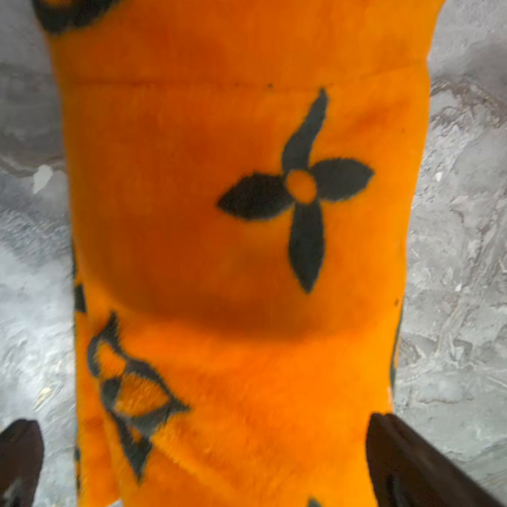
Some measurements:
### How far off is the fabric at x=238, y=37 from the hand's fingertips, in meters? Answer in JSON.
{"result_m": 0.101}

